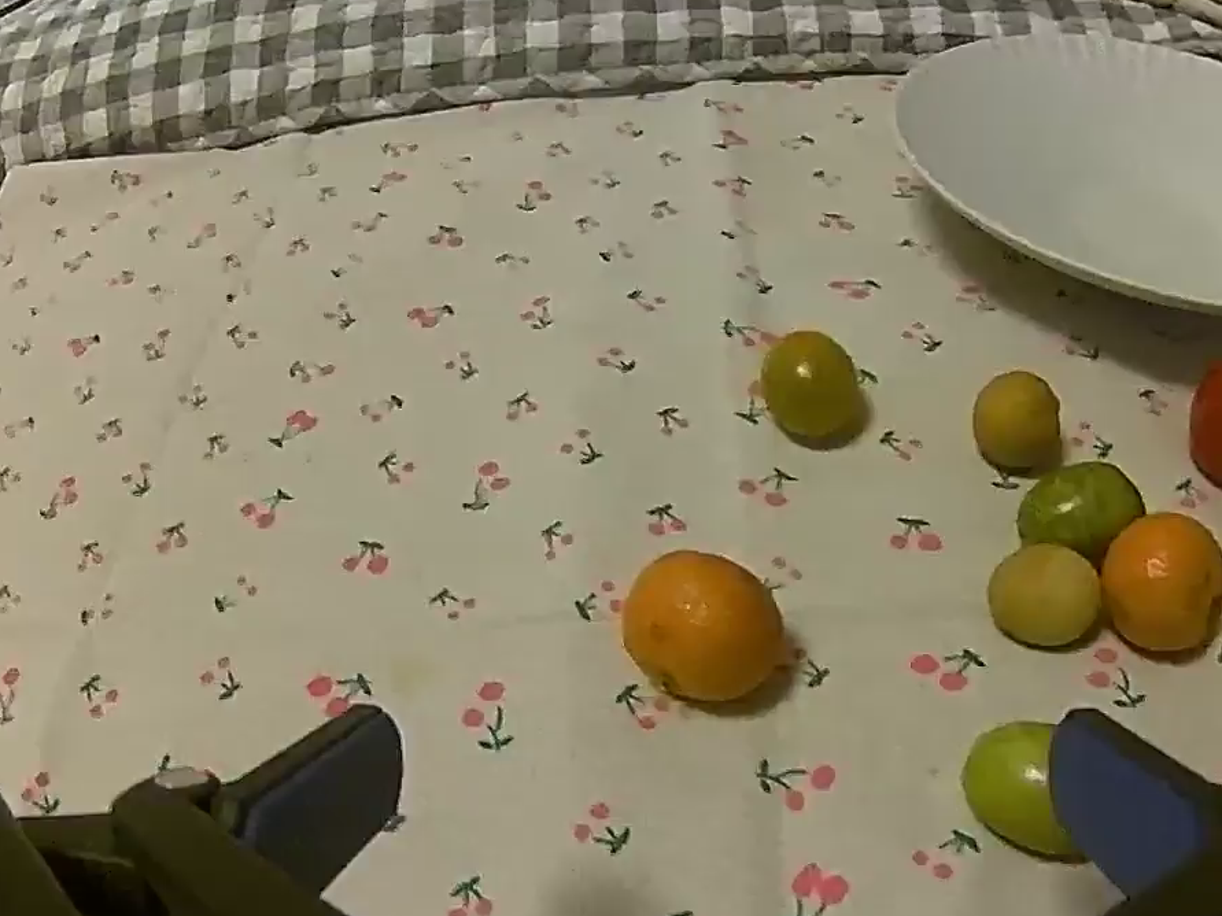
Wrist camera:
**Question:** Suppose the white plate seen at column 1165, row 176 gets bumped leftward in the photo. Does that move it toward the centre?
**Answer:** yes

**Question:** Would panning the wrist camera slightly right bring the white plate seen at column 1165, row 176 nearer the image centre?
**Answer:** yes

